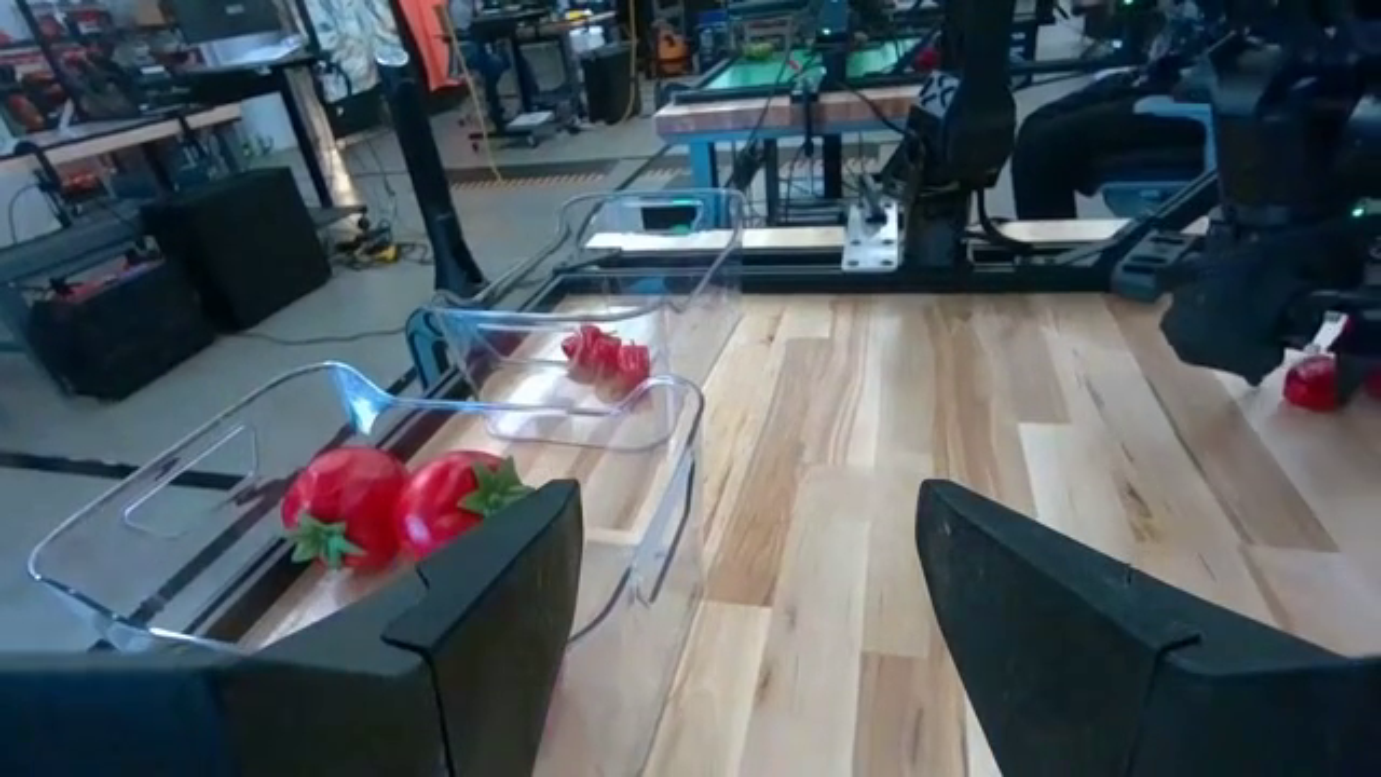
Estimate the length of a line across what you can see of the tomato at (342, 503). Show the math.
True size ≈ 6.5 cm
Edges: (332, 568), (351, 447)
Apparent size = √((351 − 332)² + (568 − 447)²) = 122 px
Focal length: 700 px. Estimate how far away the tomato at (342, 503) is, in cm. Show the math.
Distance = focal length × true size ÷ apparent size = 700 × 6.5 ÷ 122 = 37.3 cm
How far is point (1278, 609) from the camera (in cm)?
30.7
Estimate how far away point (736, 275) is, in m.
0.661
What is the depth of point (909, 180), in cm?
59.8
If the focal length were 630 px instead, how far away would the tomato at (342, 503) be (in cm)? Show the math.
Distance = focal length × true size ÷ apparent size = 630 × 6.5 ÷ 122 = 33.6 cm
